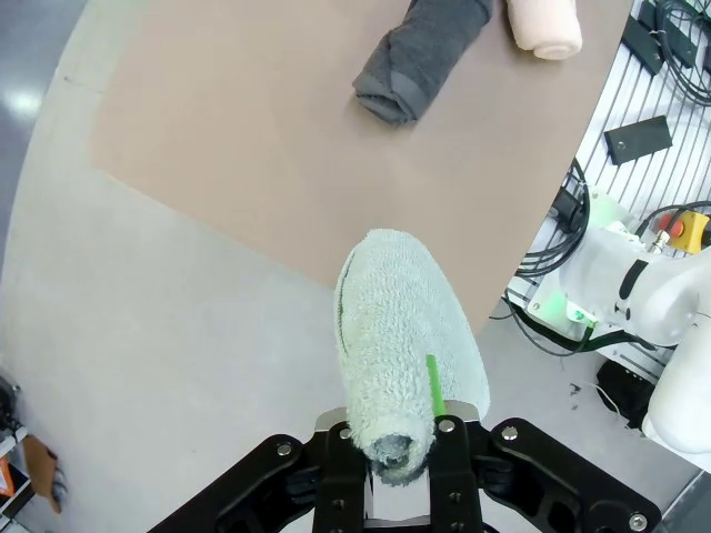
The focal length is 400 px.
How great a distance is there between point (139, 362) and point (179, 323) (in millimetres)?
294

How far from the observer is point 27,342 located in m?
1.533

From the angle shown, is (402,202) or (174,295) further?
(174,295)

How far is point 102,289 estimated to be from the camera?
143.9 cm

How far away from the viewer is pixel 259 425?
154.4 cm

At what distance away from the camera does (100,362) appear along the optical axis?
1.519m

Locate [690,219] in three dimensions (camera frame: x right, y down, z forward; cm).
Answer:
(59.0, -8.9, 52.4)

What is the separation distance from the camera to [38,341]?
1.524 m

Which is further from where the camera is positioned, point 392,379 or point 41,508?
point 41,508

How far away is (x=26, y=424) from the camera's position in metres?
1.668

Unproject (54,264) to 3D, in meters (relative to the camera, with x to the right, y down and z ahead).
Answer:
(-1.306, -0.024, 1.430)

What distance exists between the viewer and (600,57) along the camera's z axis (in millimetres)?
407

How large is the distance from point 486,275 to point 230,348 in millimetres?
1207

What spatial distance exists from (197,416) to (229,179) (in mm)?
1403

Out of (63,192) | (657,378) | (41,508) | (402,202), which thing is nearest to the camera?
(402,202)

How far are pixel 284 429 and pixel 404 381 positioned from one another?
5.176ft

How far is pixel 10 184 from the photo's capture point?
1361 mm
